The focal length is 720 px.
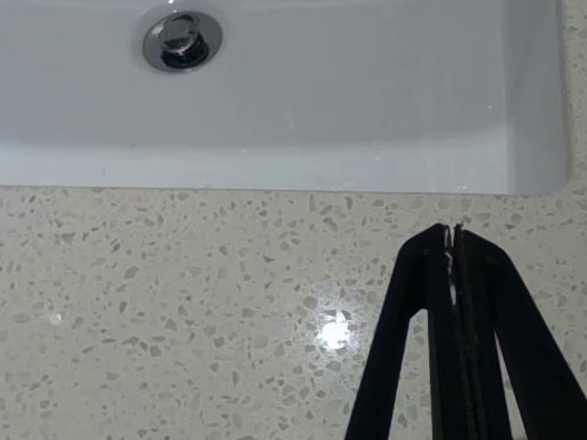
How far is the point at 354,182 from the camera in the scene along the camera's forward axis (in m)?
0.406

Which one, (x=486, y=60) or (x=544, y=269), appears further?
(x=486, y=60)

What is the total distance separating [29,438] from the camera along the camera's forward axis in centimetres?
22.6

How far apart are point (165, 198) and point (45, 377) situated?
0.073 m

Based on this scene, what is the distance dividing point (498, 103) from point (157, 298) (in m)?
0.240

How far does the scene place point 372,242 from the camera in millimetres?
239

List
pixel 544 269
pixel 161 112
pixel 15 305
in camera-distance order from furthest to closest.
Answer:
1. pixel 161 112
2. pixel 15 305
3. pixel 544 269

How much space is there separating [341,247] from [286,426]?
0.063 m

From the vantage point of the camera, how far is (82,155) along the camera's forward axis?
462 millimetres

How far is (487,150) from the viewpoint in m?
0.387

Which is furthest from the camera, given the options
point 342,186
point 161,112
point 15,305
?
point 161,112

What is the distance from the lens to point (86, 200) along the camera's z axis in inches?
10.85

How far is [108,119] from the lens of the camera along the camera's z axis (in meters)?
0.474

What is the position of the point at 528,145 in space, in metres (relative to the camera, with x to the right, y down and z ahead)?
(0.109, -0.035, 0.324)

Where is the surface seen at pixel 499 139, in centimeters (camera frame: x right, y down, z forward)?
(11.4, -4.4, 38.7)

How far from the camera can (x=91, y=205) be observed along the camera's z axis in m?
0.274

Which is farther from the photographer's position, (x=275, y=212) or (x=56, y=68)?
(x=56, y=68)

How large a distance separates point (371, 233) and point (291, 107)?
0.224 m

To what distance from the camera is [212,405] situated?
21.9 centimetres

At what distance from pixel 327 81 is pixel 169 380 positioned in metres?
0.272

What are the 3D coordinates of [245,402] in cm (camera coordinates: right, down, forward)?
(-1.4, 5.5, 21.7)

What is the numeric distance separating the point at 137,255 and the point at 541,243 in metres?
0.138
